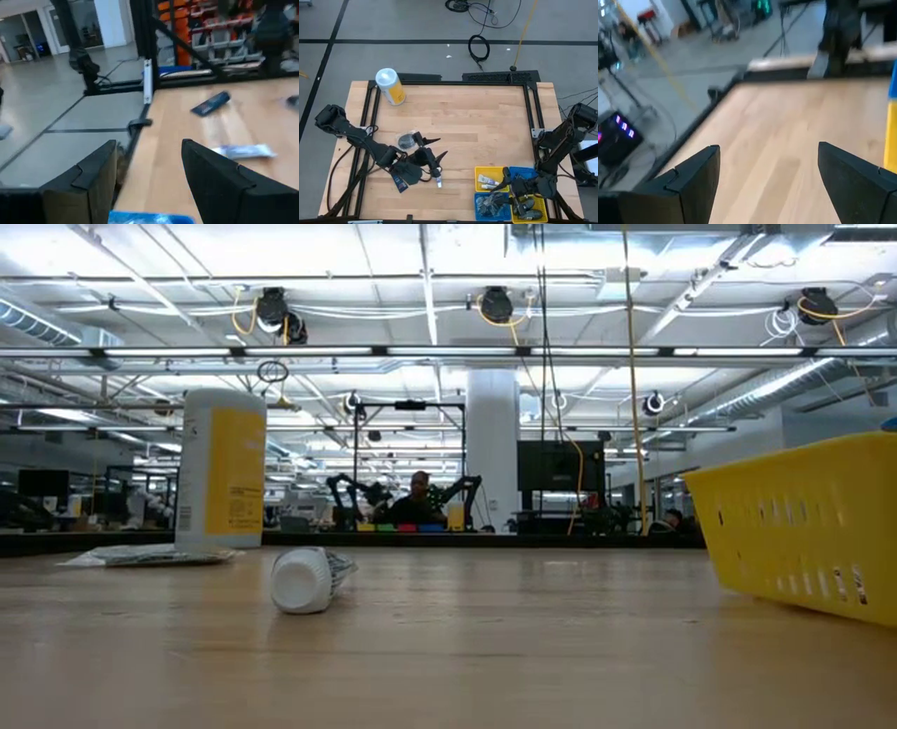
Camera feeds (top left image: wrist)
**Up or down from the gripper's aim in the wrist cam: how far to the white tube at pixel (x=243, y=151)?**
Down by 119 millimetres.

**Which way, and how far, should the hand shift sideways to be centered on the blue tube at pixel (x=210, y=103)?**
Right by 194 millimetres.

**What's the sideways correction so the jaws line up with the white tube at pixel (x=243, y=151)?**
Right by 179 millimetres.

